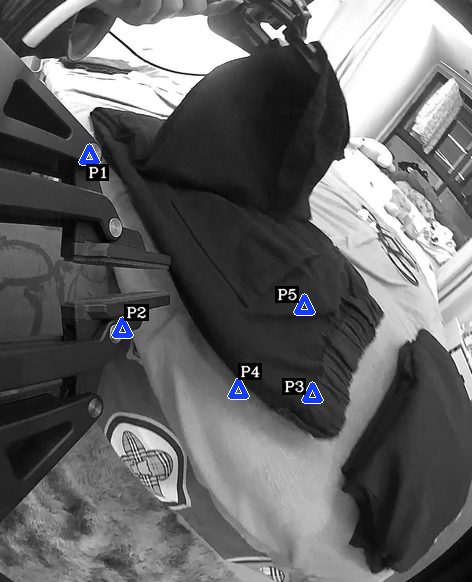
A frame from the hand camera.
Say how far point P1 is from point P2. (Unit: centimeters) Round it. 6
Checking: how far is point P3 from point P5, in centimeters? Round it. 7
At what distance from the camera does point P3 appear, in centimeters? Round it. 15
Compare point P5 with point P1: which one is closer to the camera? point P1
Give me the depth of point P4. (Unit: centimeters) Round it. 16
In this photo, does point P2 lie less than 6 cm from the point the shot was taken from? No
